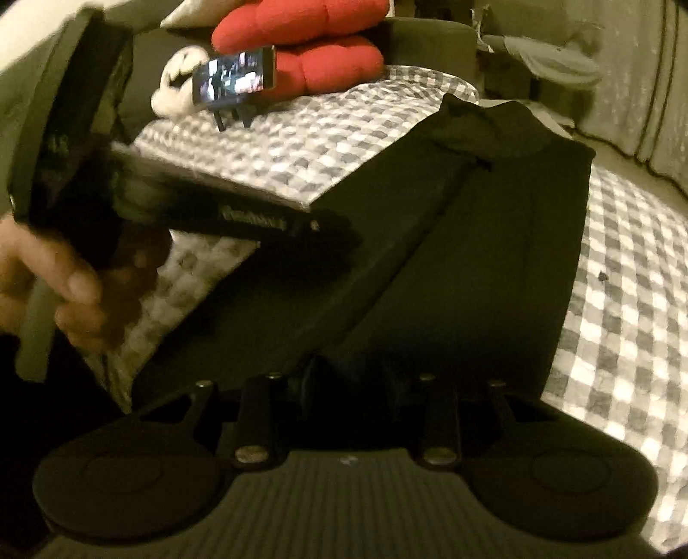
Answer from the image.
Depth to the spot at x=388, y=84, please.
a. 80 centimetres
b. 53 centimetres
b
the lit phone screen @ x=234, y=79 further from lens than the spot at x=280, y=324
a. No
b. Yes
b
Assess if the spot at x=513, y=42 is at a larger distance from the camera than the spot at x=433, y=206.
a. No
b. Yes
b
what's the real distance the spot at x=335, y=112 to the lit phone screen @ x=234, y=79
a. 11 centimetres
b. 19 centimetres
b
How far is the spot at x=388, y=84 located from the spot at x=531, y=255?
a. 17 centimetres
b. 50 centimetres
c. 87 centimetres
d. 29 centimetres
b
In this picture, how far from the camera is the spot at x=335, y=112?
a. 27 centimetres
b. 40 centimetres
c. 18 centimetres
b
